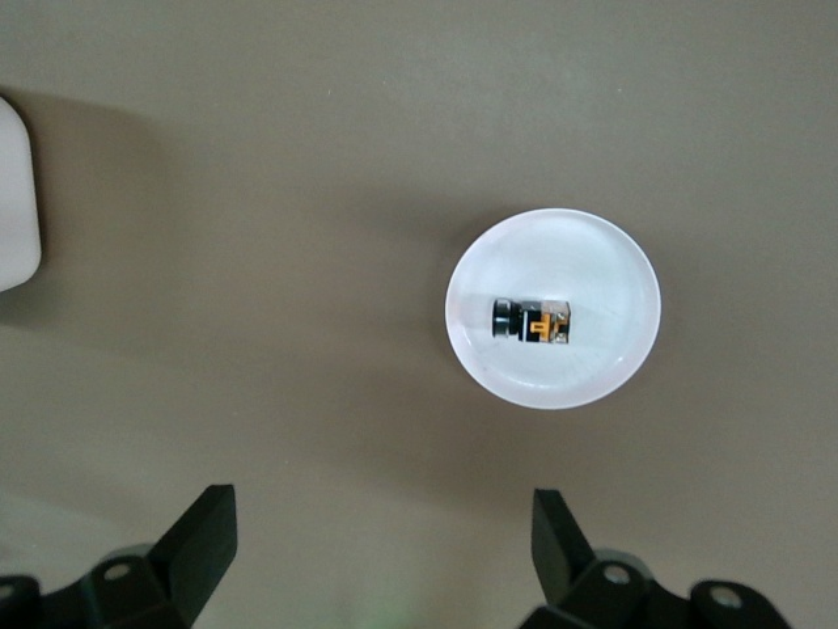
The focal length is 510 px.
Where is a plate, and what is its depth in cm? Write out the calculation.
Location: (571, 256)
Endpoints: (445, 308), (660, 308)
Apparent span = 660 − 445 = 215 px
Physical span ≈ 18.5 cm
Depth = focal length × physical span / apparent span = 510 × 18.5 / 215 = 43.9 cm
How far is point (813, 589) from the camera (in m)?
0.498
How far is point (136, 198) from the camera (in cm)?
50.2
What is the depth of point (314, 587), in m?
0.616
